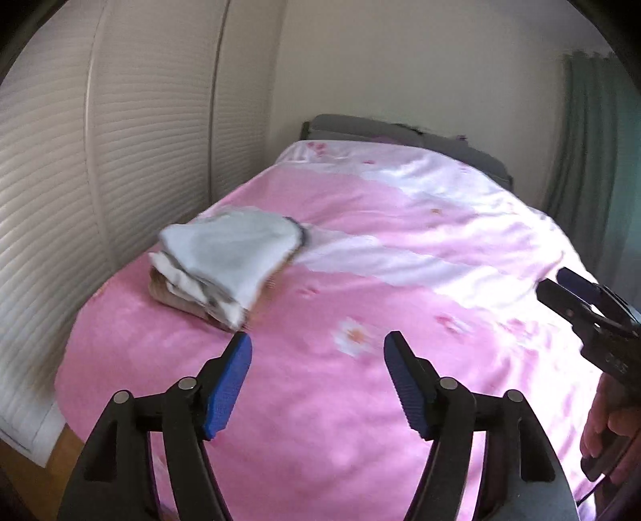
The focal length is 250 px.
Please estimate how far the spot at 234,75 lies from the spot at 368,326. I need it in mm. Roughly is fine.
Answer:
1763 millimeters.
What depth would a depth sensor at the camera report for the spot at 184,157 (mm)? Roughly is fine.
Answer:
1102 millimeters.
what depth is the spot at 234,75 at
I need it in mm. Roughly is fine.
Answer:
1198 millimeters.
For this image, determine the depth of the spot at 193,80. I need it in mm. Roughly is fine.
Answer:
888 millimeters.
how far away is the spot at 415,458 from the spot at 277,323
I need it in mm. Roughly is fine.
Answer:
261 millimeters.
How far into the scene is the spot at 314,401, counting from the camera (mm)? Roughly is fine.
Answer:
242 millimeters.
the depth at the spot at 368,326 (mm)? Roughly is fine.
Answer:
345 millimeters.
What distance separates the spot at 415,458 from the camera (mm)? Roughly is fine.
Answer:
190 millimeters.
